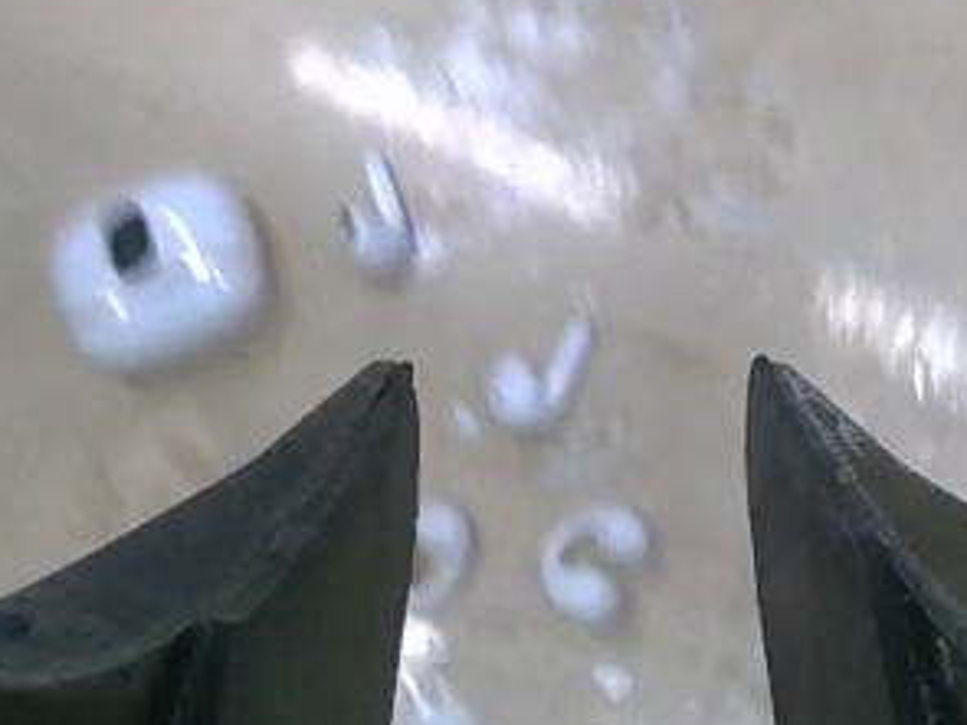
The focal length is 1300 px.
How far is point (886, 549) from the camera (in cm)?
8.9
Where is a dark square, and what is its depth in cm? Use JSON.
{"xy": [129, 234], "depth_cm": 32.2}
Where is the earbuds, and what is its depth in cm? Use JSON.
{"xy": [591, 562], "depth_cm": 30.2}
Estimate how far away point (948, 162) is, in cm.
30.9
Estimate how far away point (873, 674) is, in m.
0.078
